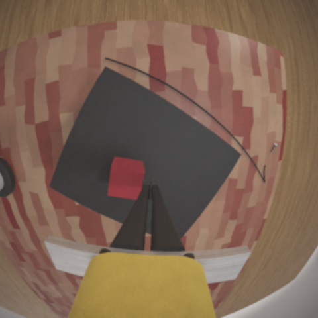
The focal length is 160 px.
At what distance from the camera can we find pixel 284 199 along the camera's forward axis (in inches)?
60.07

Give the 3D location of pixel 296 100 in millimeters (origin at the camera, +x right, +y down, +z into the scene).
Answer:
(1439, -597, 1209)

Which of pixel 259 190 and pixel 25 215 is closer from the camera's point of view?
pixel 25 215

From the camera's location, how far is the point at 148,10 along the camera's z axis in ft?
2.713

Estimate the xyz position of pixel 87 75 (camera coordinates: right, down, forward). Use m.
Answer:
(-0.114, -0.138, 0.227)

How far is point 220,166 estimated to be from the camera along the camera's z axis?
0.212 m

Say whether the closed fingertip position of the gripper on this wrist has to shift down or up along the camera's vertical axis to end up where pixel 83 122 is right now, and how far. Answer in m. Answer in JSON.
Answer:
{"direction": "up", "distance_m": 0.067}

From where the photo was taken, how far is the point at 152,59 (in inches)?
9.36

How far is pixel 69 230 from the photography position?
0.981ft

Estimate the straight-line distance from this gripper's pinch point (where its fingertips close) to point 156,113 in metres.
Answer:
0.081

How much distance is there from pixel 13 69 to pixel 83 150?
245 millimetres

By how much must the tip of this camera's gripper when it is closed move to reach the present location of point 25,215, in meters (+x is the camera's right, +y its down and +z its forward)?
(-0.294, 0.104, 0.118)

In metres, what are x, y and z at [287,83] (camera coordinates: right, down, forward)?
(1.268, -0.728, 1.143)

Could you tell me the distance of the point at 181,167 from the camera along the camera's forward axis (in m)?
0.203

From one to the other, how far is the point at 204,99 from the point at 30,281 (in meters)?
0.762

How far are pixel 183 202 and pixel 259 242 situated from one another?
2180mm

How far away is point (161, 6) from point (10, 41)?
121.0cm

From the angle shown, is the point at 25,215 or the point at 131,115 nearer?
the point at 131,115

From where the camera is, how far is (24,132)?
23.0cm

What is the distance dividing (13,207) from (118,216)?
0.941 ft

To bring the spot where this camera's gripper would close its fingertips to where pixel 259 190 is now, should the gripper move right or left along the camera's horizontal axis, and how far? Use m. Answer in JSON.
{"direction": "right", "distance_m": 0.258}

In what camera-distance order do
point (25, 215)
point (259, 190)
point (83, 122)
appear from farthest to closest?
1. point (259, 190)
2. point (25, 215)
3. point (83, 122)

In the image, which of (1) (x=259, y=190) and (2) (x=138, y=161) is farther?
(1) (x=259, y=190)

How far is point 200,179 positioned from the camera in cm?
21.2

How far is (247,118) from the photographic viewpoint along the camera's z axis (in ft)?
0.963

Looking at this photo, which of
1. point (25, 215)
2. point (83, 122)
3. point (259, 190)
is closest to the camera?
point (83, 122)

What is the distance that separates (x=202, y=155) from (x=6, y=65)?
39.5cm
